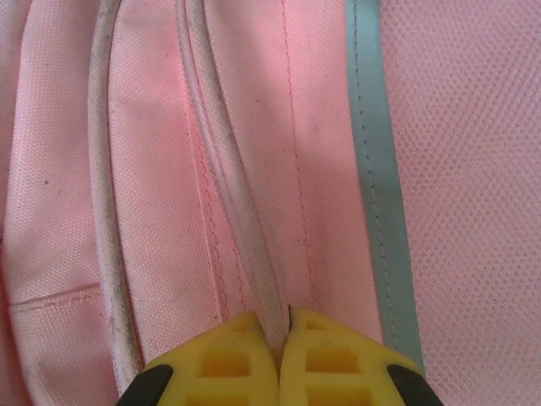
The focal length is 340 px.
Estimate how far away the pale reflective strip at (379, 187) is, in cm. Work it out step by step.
Physical span ≈ 1.1 cm
Edges: (361, 190), (400, 185)
Span in pixels = sqrt((400 - 361)^2 + (190 - 185)^2) = 39 px
Depth = focal length * physical span / span in pixels = 340 * 1.1 / 39 = 9.6 cm
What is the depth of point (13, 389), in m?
0.11
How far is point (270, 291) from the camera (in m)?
0.08
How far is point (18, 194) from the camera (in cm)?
11.0
